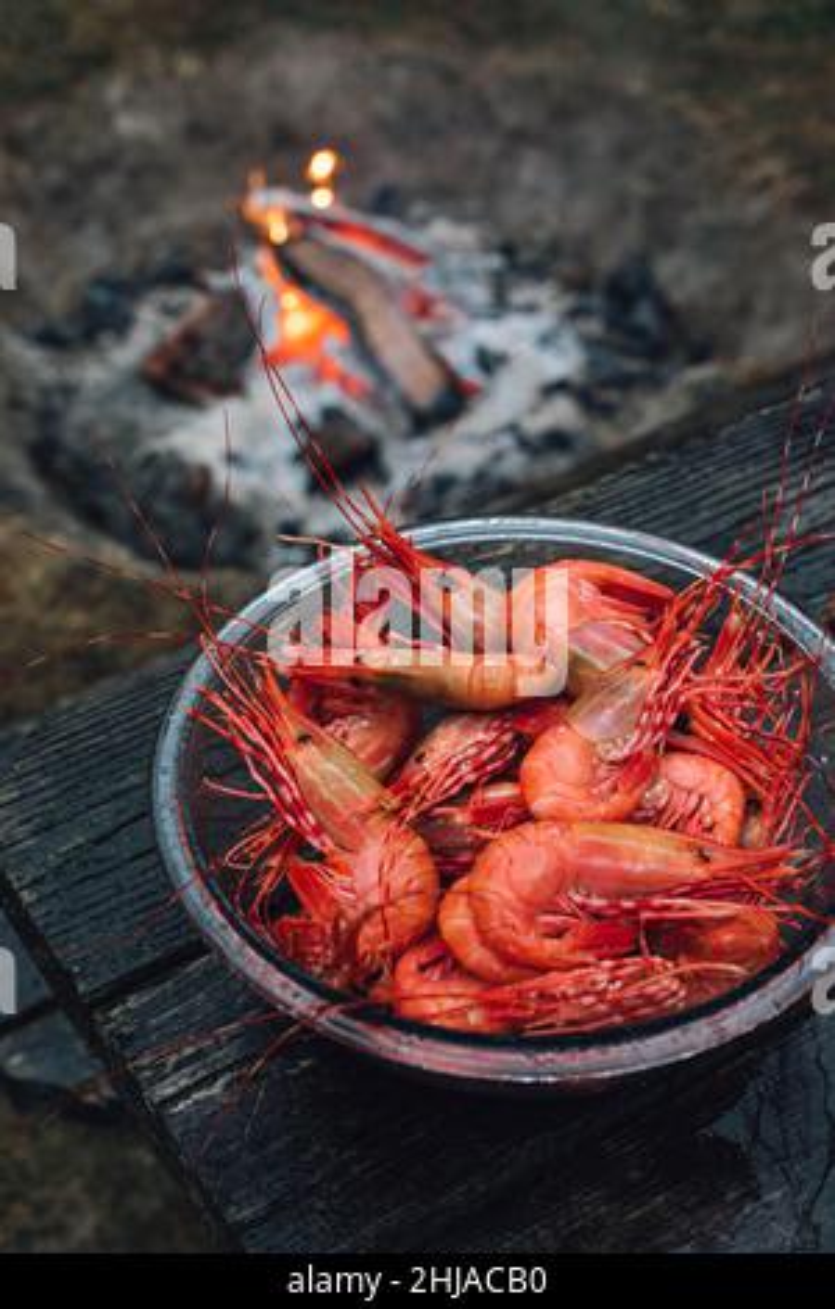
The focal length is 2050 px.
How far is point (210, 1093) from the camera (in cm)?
138.6
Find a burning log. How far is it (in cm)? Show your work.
Pixel: (349, 293)
Edge pixels: (263, 176), (438, 421)
Size in the image = √((438 - 263)² + (421 - 176)²) = 301 px
True size ≈ 34.0 cm
Distance from the camera = focal length × true size / size in the image = 2050 × 34.0 / 301 = 231.6 cm
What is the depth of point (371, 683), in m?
1.390
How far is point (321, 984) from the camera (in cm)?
130.1
